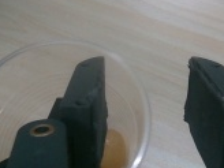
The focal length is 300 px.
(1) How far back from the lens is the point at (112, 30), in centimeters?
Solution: 24.2 cm.
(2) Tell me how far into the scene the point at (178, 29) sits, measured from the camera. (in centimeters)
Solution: The point at (178, 29) sits about 24.2 cm away.
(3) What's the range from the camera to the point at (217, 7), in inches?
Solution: I'd say 9.9 in.
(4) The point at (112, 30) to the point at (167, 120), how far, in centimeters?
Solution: Roughly 8.6 cm in a straight line.
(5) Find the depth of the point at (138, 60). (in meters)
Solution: Depth: 0.230 m.
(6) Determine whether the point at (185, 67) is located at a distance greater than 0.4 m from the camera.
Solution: No.
